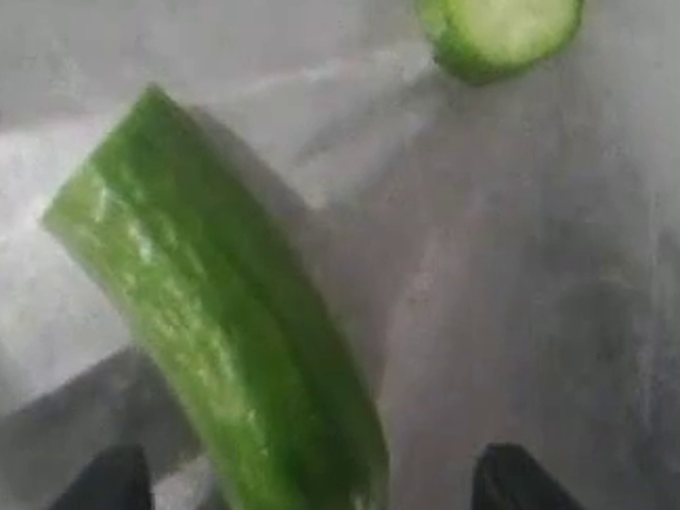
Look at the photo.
Question: What is the direct line distance between point x=166, y=292 and the vegetable near x=231, y=345? Give it in centimeters.
Answer: 1.1 centimetres

Question: Could you estimate how far point x=588, y=22 is from the camera? Give it in centimeters.
Answer: 18.0 centimetres

Question: What's the distance to the vegetable near x=231, y=345 from the camera position? Give it in centimeters.
Answer: 13.6 centimetres

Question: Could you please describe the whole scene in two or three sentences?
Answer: A long green piece of cucumber lies on a shiny, greyish surface, running from the left side down to the bottom edge of the photo. Another piece, with its pale cut face showing, sits at the top edge. Two dark gripper tips are visible at the bottom.

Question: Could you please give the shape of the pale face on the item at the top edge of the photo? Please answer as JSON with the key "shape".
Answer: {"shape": "round"}

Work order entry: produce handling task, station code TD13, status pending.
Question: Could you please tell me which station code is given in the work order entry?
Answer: The station code given is TD13.

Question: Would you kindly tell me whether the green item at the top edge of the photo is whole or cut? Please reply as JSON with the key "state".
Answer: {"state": "cut"}

Question: Say the depth of point x=166, y=292. Give it in centimeters.
Answer: 13.7 centimetres

